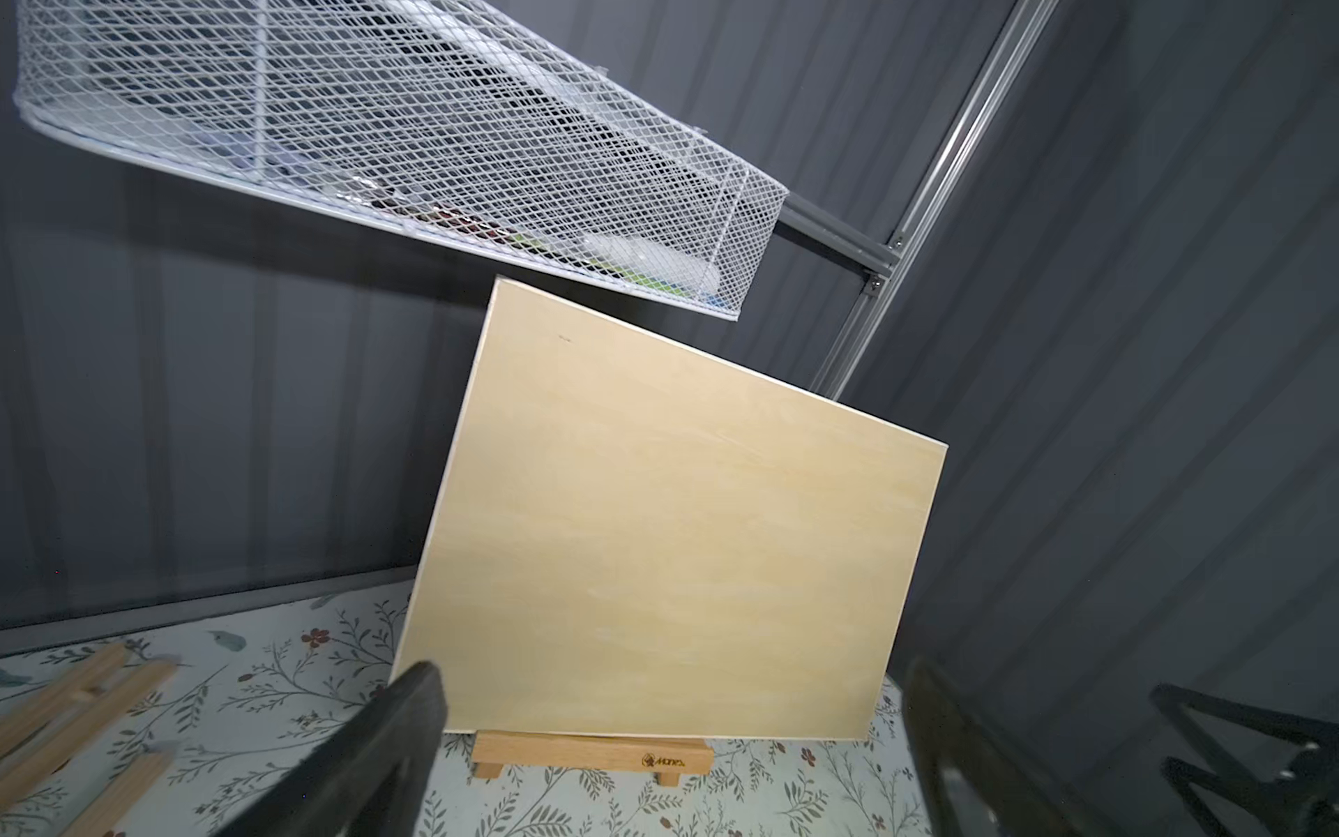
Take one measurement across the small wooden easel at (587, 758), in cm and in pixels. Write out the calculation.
Physical size ≈ 19.0 cm
Edge pixels: (472, 754), (712, 763)
Apparent size = √((712 - 472)² + (763 - 754)²) = 240 px
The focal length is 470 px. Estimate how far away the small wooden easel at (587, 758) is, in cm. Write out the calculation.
Distance = focal length · physical size / apparent size = 470 · 19.0 / 240 = 37.2 cm
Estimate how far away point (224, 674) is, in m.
0.354
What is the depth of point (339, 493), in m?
0.433
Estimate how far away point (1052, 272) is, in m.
0.566
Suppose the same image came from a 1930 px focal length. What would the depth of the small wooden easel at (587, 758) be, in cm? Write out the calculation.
Distance = focal length · physical size / apparent size = 1930 · 19.0 / 240 = 152.8 cm
